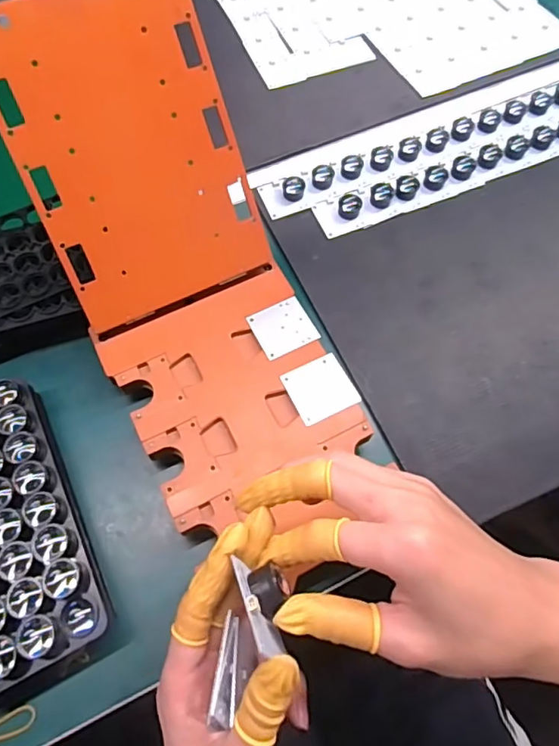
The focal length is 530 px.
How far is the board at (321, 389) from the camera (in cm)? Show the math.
Opposite edges: (292, 402), (348, 376)
True span ~ 4.8 cm
Apparent span = sqrt((348 - 292)**2 + (402 - 376)**2) = 62 px
Depth = focal length * true span / apparent span = 530 * 4.8 / 62 = 41.0 cm
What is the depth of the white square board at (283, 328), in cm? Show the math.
Opposite edges: (257, 341), (308, 316)
True span ~ 4.7 cm
Apparent span = sqrt((308 - 257)**2 + (341 - 316)**2) = 57 px
Depth = focal length * true span / apparent span = 530 * 4.7 / 57 = 43.7 cm
